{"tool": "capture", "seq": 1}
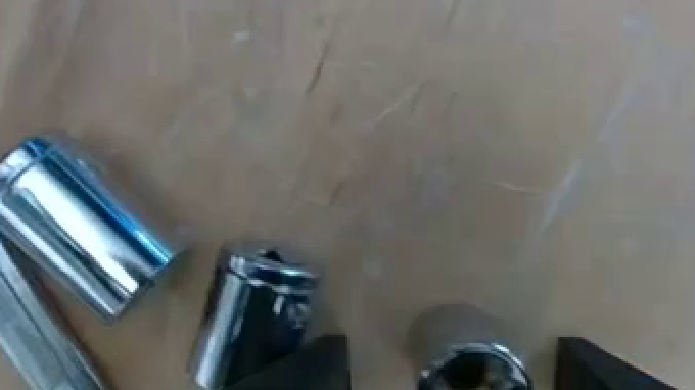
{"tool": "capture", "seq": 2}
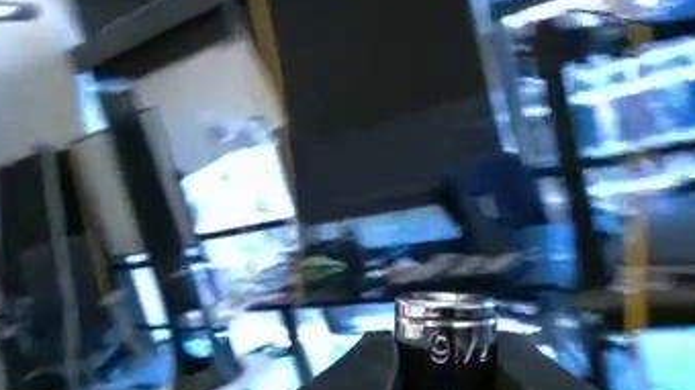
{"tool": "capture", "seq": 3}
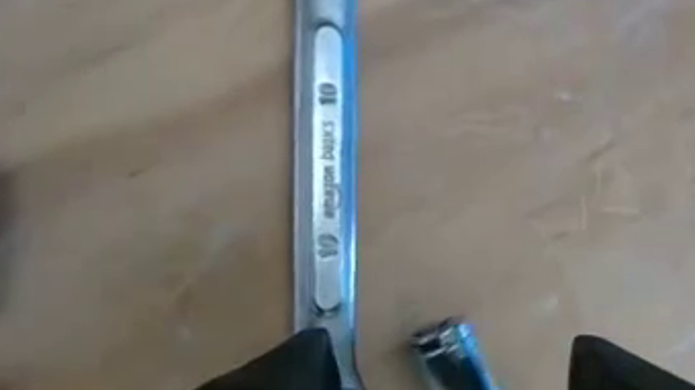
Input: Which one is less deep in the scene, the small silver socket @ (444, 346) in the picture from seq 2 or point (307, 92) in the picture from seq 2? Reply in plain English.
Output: the small silver socket @ (444, 346) in the picture from seq 2
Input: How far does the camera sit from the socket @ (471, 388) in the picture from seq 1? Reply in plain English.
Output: 10 cm.
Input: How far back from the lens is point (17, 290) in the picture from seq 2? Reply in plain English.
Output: About 380 cm.
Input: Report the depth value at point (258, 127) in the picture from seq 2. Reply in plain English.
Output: Roughly 432 cm.
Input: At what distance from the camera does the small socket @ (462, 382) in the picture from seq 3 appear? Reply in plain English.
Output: I'd say 10 cm.
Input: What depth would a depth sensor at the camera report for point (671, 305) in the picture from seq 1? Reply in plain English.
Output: 10 cm.
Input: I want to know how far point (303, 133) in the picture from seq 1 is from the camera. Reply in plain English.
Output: Roughly 10 cm from the viewpoint.
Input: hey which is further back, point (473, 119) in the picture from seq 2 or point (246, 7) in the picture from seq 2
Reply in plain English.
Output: Point (246, 7) in the picture from seq 2, by depth.
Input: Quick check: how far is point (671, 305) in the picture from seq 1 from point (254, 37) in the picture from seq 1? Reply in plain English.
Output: roughly 8 cm
